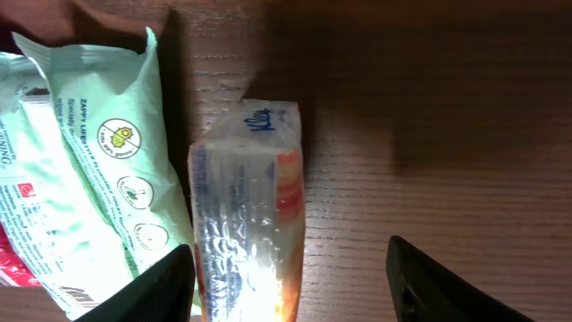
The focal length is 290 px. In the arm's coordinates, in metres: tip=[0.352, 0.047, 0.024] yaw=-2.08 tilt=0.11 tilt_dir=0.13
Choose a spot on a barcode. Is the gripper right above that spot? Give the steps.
Barcode: at (84, 300)
Where the gripper would land: (282, 266)
Offset right in the image ≈ -0.088 m
Offset up in the image ≈ -0.035 m
Image right, in the arm's axes = (cos(yaw), sin(yaw)) = (cos(-2.08), sin(-2.08)) = (-0.487, -0.873)
Image up, in the arm's axes = (-sin(yaw), cos(yaw)) = (0.873, -0.487)
Move = offset right · image right + offset up · image up = -0.088 · (-0.487, -0.873) + (-0.035) · (0.873, -0.487) = (0.012, 0.094) m
Target = tip + move = (0.352, 0.047) + (0.012, 0.094) = (0.364, 0.141) m
Length of the move = √(0.012² + 0.094²) = 0.095 m
Lined up (within 0.02 m)? 0.095 ≥ 0.02, so no
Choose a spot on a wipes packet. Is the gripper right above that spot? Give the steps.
Wipes packet: at (245, 157)
Where the gripper would land: (282, 266)
Offset right in the image ≈ -0.007 m
Offset up in the image ≈ 0.044 m
Image right, in the arm's axes = (cos(yaw), sin(yaw)) = (cos(-2.08), sin(-2.08)) = (-0.487, -0.873)
Image up, in the arm's axes = (-sin(yaw), cos(yaw)) = (0.873, -0.487)
Move = offset right · image right + offset up · image up = -0.007 · (-0.487, -0.873) + 0.044 · (0.873, -0.487) = (0.042, -0.015) m
Target = tip + move = (0.352, 0.047) + (0.042, -0.015) = (0.394, 0.032) m
Length of the move = √(0.042² + (-0.015)²) = 0.045 m
Lined up (within 0.02 m)? 0.045 ≥ 0.02, so no
